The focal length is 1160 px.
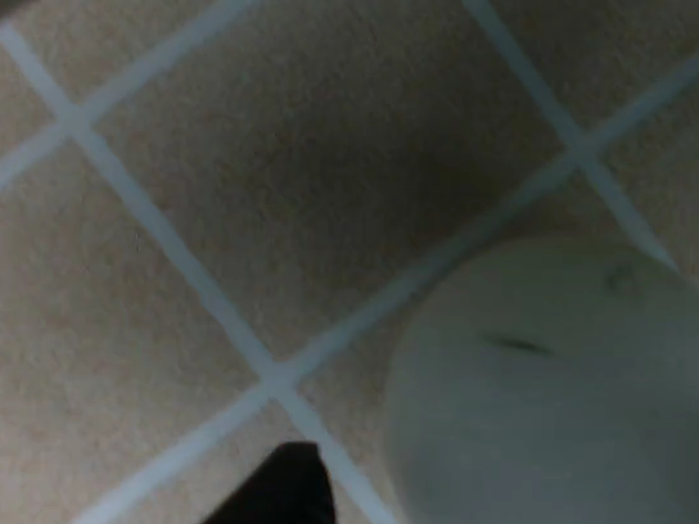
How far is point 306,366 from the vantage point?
0.15 m

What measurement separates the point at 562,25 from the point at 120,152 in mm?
56

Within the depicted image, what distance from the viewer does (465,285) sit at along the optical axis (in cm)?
12.0

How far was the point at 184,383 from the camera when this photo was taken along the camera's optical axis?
0.480 ft

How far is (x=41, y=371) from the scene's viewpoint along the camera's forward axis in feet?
0.48

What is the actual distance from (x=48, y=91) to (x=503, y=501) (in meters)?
0.07

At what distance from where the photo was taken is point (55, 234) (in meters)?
0.15

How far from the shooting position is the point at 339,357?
5.72 inches

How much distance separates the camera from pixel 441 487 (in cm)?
11.5

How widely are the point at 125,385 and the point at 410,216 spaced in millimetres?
40

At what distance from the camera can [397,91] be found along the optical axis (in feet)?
0.47

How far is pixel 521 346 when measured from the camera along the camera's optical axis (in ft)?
0.37

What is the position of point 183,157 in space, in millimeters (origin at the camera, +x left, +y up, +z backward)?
(20, 13, -144)

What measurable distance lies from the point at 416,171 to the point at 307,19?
2.3cm

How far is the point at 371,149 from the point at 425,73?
0.01 metres

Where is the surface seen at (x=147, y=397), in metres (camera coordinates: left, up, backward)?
(0.024, -0.016, -0.147)

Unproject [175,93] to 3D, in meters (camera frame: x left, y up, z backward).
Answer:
(0.021, 0.020, -0.144)
